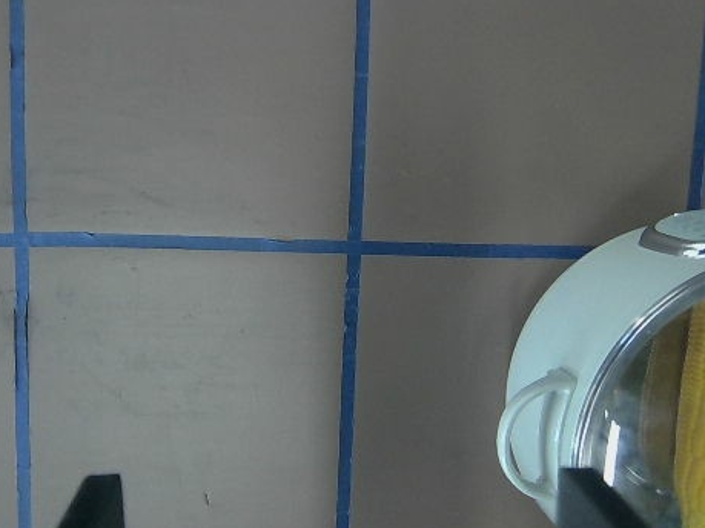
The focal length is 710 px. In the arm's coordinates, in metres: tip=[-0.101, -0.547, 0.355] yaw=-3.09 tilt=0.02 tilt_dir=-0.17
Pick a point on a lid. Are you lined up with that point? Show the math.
Lid: pixel (671, 421)
Spot straight below the gripper: (305, 262)
Gap right in the picture ~ 0.240 m
Gap up in the picture ~ -0.103 m
Picture right, in the arm's axes = (cos(yaw), sin(yaw)) = (cos(-3.09), sin(-3.09)) = (-0.999, -0.052)
Picture up, in the arm's axes = (-sin(yaw), cos(yaw)) = (0.052, -0.999)
Move = gap right * picture right + gap up * picture up = 0.240 * (-0.999, -0.052) + (-0.103) * (0.052, -0.999) = (-0.245, 0.090) m
Goal = tip + move = (-0.101, -0.547) + (-0.245, 0.090) = (-0.346, -0.457) m
Distance to move = sqrt((-0.245)**2 + 0.090**2) = 0.261 m
Lined up (within 0.02 m)? 0.261 >= 0.02, so no
